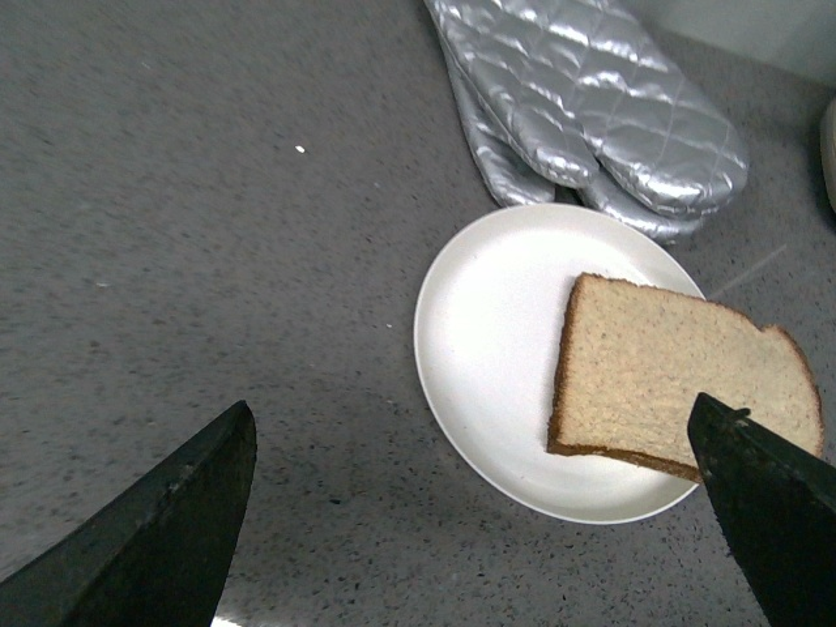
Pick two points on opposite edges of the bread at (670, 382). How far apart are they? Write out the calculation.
Physical size: about 13.9 cm
Edge pixels: (560, 360), (821, 413)
Size in the image = sqrt((821 - 560)^2 + (413 - 360)^2) = 266 px
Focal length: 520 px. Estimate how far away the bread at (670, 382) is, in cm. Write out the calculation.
Depth = focal length * physical size / size in the image = 520 * 13.9 / 266 = 27.2 cm
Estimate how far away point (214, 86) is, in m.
0.342
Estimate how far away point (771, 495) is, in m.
0.078
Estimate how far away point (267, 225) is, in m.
0.303
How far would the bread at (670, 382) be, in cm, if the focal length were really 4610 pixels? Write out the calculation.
Depth = focal length * physical size / size in the image = 4610 * 13.9 / 266 = 240.9 cm
